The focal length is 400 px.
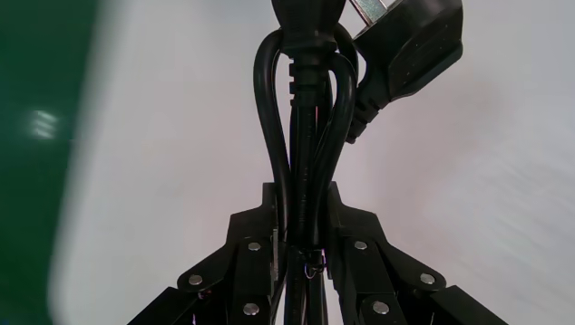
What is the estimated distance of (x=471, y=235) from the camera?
229 mm

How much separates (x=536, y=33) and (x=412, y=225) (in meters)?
0.122

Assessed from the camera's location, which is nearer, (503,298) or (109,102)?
(503,298)

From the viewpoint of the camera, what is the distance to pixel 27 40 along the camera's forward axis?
14.41 inches

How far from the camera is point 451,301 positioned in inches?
3.75

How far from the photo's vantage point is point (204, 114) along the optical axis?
29.6 cm

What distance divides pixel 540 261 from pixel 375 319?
175 mm

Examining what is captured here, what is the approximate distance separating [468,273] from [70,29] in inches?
14.29

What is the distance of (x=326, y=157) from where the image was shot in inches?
5.34

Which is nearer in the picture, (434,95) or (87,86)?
(434,95)

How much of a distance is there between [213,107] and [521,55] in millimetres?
195

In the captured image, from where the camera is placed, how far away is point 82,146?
1.157 ft

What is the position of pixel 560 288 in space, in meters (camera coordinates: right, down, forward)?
(0.148, 0.068, 0.211)

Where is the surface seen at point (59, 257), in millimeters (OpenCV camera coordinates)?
(-230, 96, 386)

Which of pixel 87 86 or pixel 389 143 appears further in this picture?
pixel 87 86

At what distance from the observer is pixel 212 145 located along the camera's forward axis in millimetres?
296

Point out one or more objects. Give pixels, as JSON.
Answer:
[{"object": "bundled cable", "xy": [306, 138]}]

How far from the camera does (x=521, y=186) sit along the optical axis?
21.6 cm
